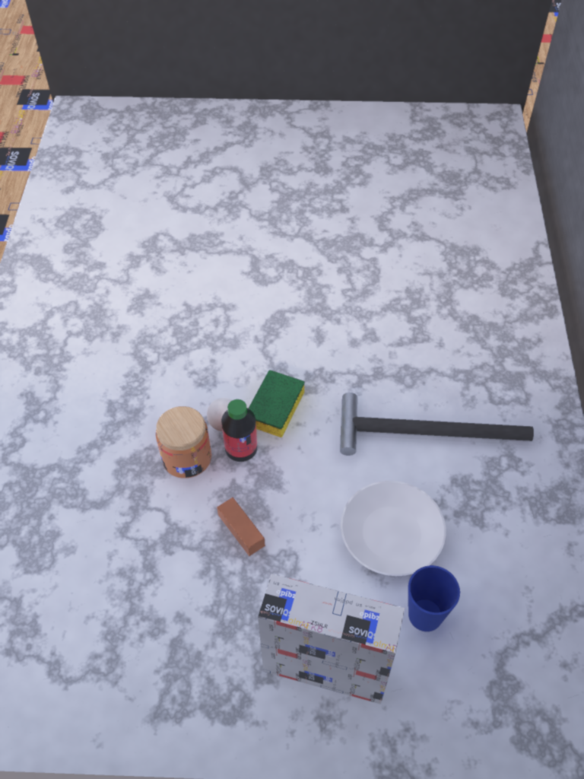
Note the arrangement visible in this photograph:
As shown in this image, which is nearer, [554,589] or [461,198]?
[554,589]

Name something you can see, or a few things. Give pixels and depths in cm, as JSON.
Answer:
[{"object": "block", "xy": [241, 526], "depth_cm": 128.1}, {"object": "sponge", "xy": [276, 402], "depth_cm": 141.2}]

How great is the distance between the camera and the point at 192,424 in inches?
51.49

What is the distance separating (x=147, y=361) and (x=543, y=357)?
71.3 centimetres

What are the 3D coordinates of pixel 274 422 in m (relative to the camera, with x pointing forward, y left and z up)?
(1.389, 0.030, -0.055)

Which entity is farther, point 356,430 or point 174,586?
point 356,430

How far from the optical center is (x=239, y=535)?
1272mm

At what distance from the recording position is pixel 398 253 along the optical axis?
166.2cm

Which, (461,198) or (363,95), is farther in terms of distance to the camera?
(363,95)

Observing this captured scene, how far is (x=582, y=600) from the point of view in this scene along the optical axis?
1240 mm

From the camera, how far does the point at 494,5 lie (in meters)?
1.754

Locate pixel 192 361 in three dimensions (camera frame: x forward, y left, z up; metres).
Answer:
(1.505, 0.178, 0.050)

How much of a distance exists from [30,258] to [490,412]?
93.6cm

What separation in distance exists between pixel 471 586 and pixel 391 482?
19.9 centimetres

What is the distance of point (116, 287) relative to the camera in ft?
5.290

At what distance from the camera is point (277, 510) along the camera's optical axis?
132.9cm

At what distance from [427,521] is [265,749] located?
414mm

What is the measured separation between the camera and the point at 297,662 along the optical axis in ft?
3.637
